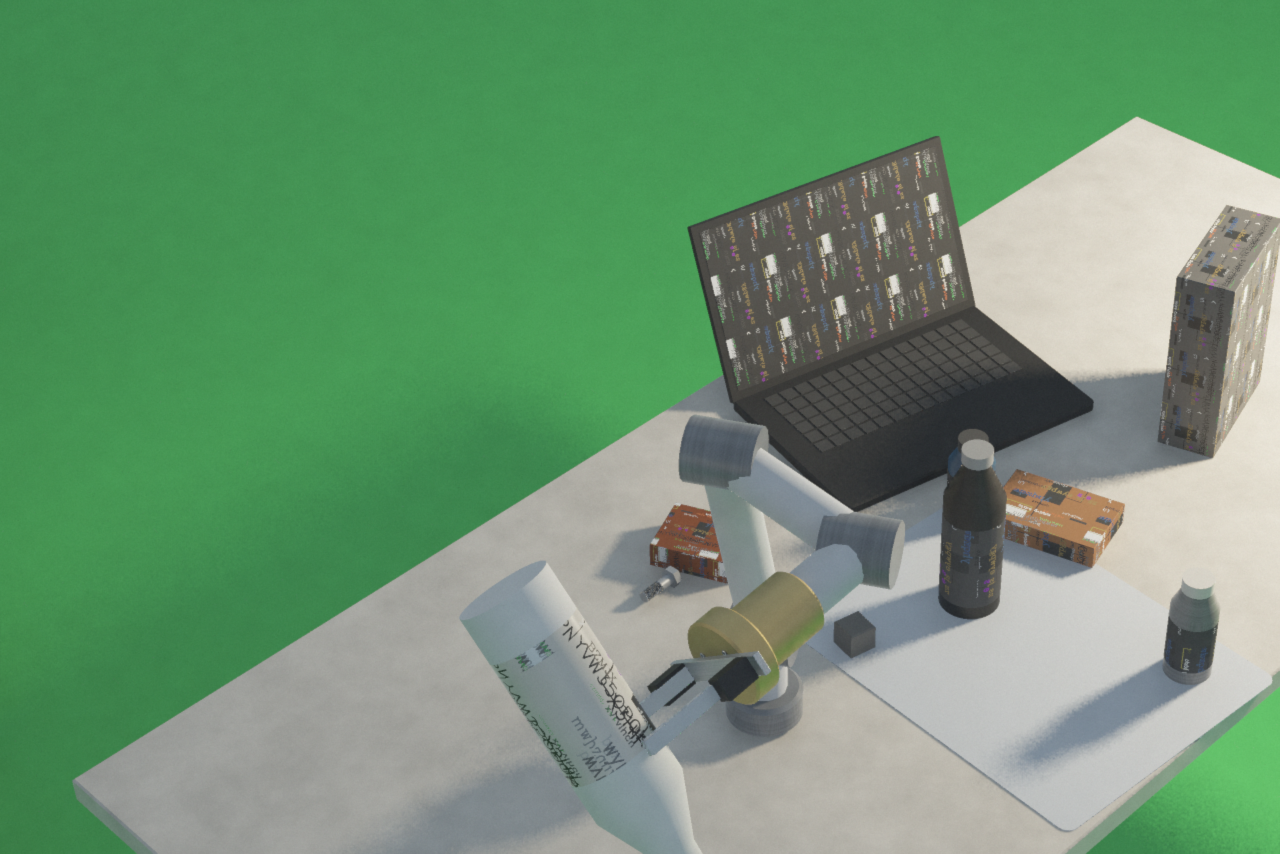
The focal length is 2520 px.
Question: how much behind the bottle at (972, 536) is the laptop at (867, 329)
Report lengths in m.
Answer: 0.40 m behind.

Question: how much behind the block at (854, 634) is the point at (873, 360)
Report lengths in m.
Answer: 0.37 m behind.

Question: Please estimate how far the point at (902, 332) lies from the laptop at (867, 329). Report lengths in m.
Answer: approx 0.05 m

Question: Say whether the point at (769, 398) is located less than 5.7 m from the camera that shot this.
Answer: Yes.

